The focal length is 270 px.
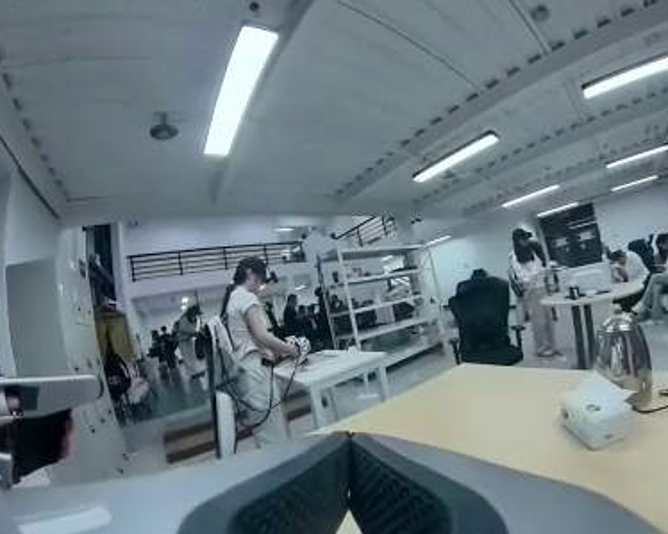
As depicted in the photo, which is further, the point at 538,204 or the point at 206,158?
the point at 538,204

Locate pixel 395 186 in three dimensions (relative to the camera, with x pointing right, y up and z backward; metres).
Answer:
(0.996, 1.336, -4.312)

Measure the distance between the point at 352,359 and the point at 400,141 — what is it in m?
2.613

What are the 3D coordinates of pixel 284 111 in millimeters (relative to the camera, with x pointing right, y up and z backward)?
(-446, 1386, -2262)

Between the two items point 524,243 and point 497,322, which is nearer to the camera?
point 497,322

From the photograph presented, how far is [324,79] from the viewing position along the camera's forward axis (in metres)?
1.968

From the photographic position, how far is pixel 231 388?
4.783ft

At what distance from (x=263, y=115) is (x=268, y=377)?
84.64 inches

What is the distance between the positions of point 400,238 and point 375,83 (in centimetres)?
307.5

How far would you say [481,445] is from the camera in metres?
0.458

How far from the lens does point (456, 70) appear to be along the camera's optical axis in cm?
195.2

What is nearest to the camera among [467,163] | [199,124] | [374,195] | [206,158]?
[199,124]

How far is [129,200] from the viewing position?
2.774 m

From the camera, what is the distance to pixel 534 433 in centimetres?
42.7

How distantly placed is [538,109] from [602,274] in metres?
2.091

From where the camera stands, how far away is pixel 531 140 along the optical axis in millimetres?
3154

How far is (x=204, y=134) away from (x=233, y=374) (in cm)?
206.8

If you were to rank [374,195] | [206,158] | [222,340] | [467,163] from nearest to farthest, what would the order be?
[222,340] < [206,158] < [467,163] < [374,195]

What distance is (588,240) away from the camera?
3.623 meters

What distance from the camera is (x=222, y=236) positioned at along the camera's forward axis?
5307 millimetres

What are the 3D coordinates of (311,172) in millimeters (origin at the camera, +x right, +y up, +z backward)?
(-295, 1229, -3444)

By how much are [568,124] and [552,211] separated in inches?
72.00

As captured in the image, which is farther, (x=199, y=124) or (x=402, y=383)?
(x=402, y=383)
